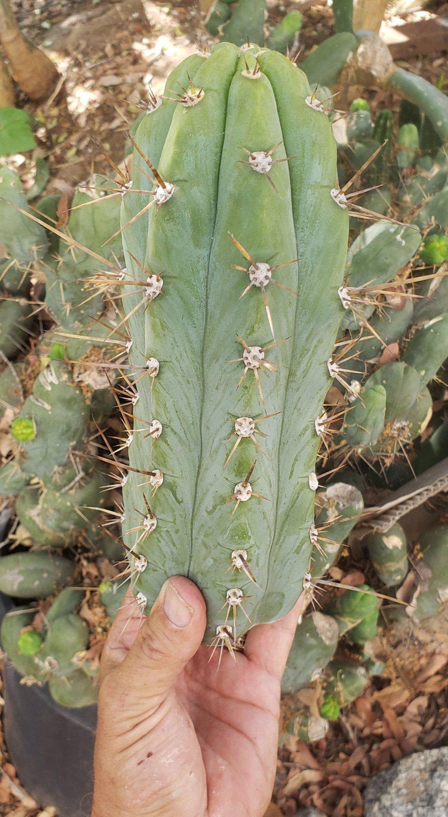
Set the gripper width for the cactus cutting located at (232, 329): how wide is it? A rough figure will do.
98 mm

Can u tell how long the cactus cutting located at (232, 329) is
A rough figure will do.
280 mm

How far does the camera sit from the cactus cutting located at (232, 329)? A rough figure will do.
356 mm

